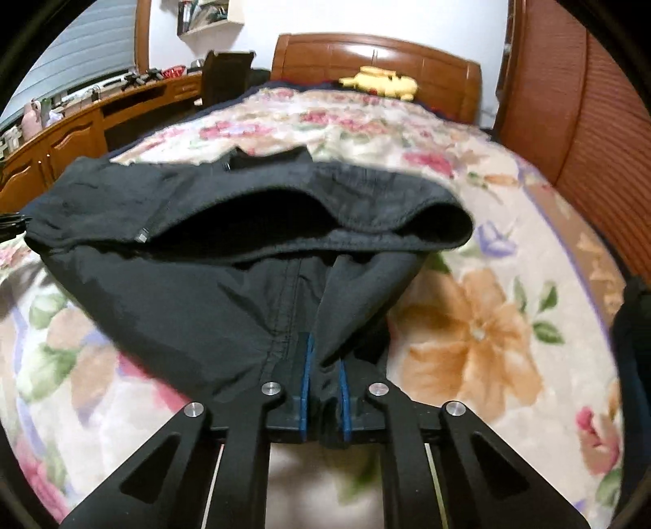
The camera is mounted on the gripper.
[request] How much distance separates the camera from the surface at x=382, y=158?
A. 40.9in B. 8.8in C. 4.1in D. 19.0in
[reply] D
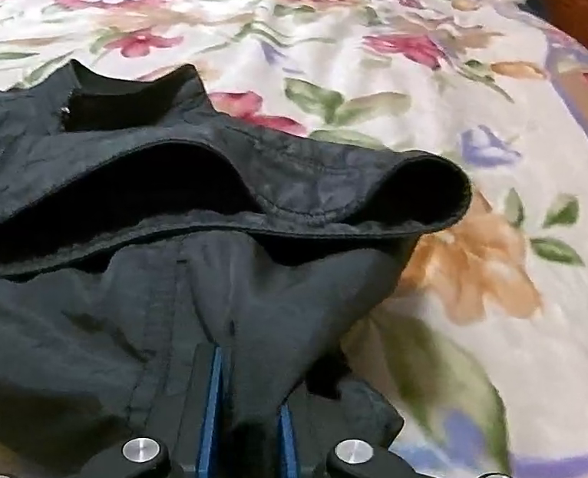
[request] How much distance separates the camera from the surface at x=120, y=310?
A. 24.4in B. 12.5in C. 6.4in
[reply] C
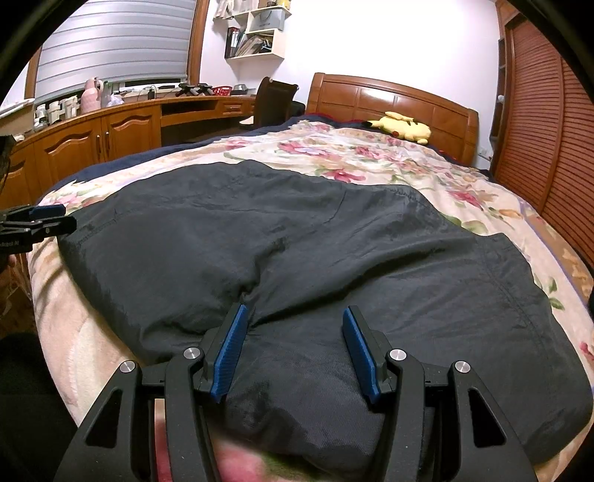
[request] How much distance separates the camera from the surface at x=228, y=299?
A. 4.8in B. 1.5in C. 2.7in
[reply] A
